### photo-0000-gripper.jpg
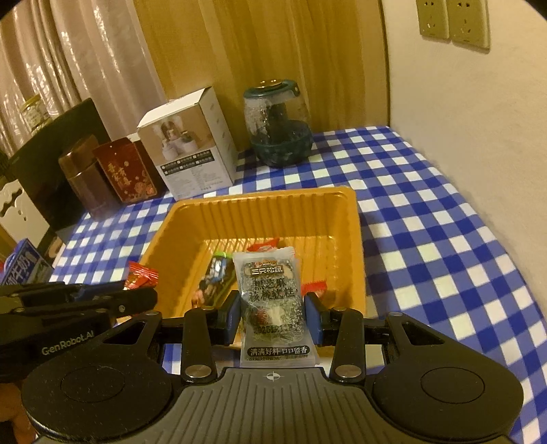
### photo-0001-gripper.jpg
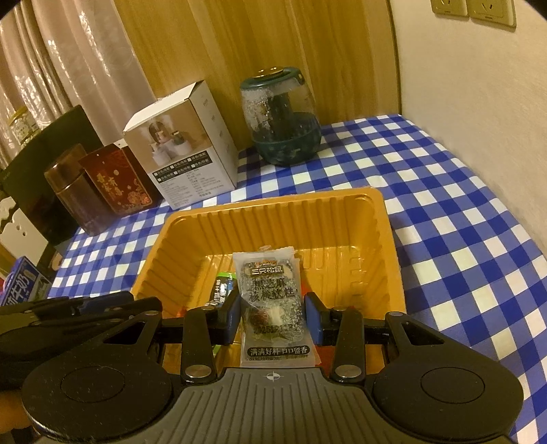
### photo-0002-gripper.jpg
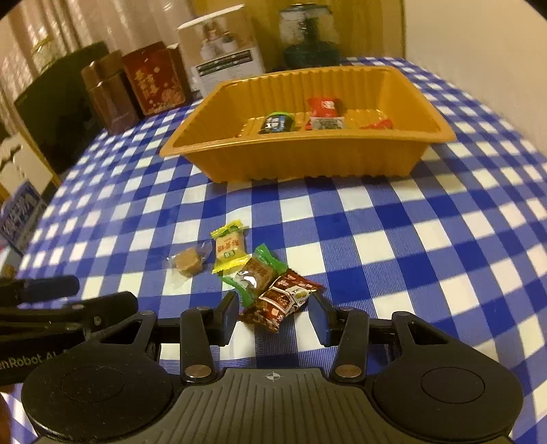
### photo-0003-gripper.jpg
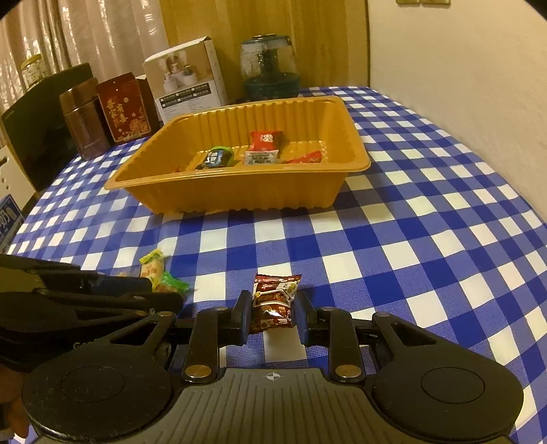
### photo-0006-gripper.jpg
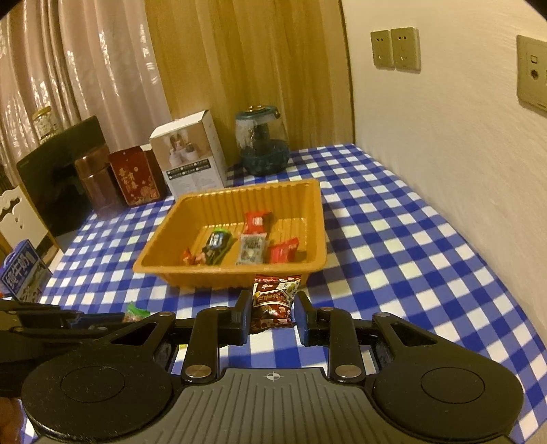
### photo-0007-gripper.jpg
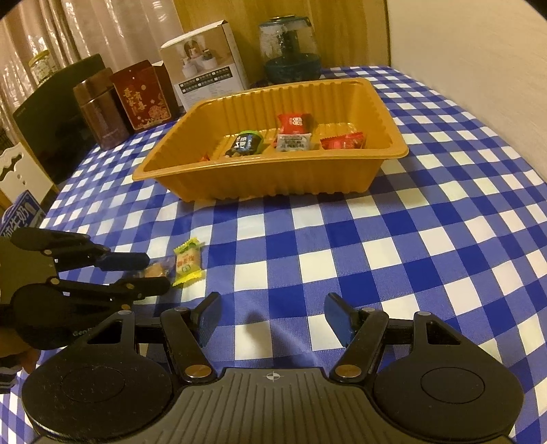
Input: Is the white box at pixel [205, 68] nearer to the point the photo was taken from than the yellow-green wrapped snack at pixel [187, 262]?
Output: No.
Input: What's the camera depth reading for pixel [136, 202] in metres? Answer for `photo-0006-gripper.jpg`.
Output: 0.624 m.
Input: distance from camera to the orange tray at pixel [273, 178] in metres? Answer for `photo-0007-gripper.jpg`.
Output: 0.238 m.
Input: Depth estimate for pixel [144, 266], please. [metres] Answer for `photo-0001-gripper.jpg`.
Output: 0.277 m.
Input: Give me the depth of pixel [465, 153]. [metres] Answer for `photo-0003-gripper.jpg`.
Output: 0.302 m.
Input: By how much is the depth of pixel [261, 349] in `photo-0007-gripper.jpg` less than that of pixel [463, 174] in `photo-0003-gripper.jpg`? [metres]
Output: 0.104 m.
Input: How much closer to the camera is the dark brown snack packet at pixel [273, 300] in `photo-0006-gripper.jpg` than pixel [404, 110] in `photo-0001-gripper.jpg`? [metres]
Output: 0.335 m.
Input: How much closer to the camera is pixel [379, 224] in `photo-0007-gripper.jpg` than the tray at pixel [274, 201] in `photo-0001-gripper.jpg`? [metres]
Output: 0.072 m.
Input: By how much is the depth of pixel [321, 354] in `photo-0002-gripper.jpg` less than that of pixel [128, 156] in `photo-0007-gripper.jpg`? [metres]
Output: 0.297 m.
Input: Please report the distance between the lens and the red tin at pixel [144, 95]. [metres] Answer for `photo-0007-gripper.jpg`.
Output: 0.452 m.
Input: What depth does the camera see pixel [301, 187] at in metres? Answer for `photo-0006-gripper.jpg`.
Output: 0.439 m.
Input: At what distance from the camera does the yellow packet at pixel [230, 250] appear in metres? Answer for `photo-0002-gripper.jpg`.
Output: 0.205 m.
